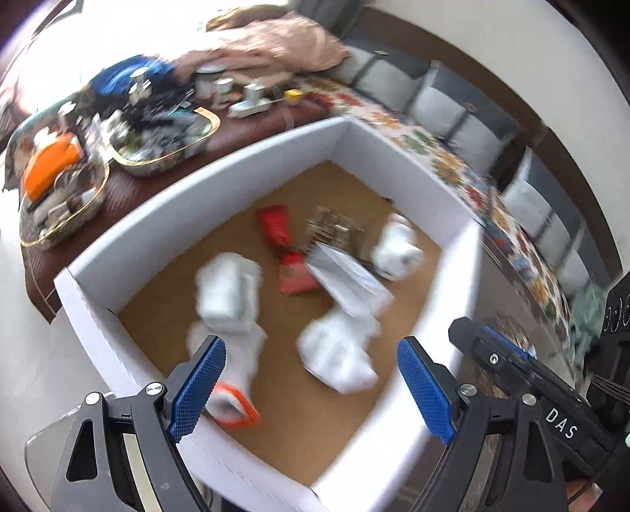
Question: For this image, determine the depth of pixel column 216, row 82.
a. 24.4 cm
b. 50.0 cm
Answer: b. 50.0 cm

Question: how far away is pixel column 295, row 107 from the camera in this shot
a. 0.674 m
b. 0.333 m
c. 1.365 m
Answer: a. 0.674 m

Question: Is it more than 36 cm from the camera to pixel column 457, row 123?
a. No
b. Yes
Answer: b. Yes

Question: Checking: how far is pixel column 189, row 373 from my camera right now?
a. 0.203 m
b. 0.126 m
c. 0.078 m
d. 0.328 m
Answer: c. 0.078 m

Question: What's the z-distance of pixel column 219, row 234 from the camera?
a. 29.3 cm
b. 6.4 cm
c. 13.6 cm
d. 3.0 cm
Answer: a. 29.3 cm

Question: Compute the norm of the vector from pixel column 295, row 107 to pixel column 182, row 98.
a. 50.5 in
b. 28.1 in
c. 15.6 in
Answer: c. 15.6 in

